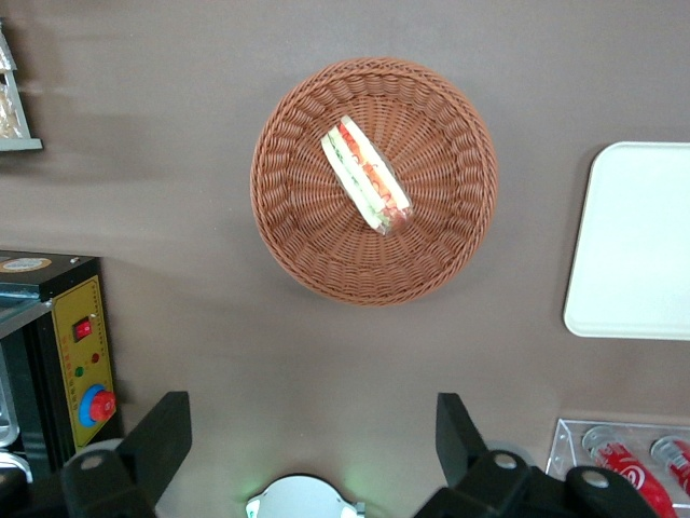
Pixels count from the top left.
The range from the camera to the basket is 552 millimetres.
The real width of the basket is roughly 291 millimetres.
